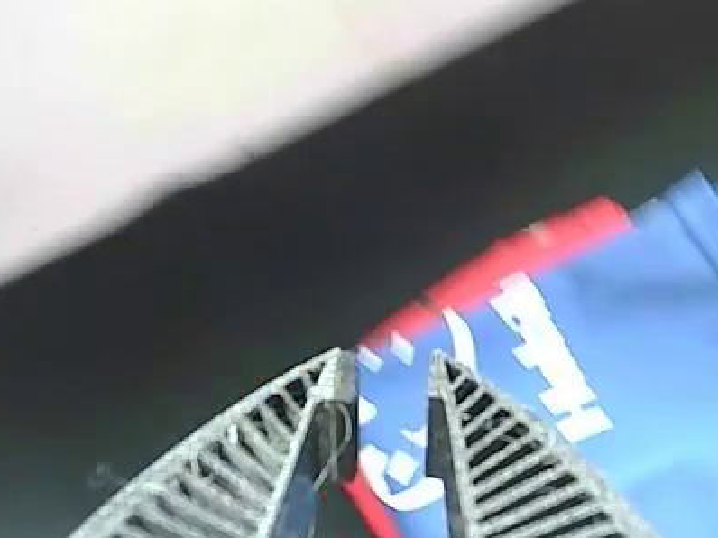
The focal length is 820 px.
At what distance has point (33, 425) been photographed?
0.412m

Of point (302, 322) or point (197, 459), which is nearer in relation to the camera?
point (197, 459)

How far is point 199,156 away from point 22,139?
9.4cm

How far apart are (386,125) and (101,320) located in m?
0.186

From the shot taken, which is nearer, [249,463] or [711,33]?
[249,463]

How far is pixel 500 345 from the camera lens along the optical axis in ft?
1.091

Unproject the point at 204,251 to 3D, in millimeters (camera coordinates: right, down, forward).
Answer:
(-83, -9, 441)

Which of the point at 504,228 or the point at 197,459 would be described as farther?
the point at 504,228

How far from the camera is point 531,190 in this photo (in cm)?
41.4

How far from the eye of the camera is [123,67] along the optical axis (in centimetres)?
40.4

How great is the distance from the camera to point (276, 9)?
41.4cm

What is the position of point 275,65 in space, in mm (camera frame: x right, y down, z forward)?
(-45, -110, 440)

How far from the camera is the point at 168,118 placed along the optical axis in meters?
0.437

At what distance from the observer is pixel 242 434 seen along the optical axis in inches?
4.31

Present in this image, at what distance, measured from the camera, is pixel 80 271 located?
453 millimetres

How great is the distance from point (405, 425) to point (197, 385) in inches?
5.05

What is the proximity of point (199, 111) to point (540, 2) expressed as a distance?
0.207 meters

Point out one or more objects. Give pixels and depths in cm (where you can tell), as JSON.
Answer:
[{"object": "folded blue printed shirt", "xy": [675, 387], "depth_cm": 31.6}, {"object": "folded red shirt", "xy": [558, 237]}]
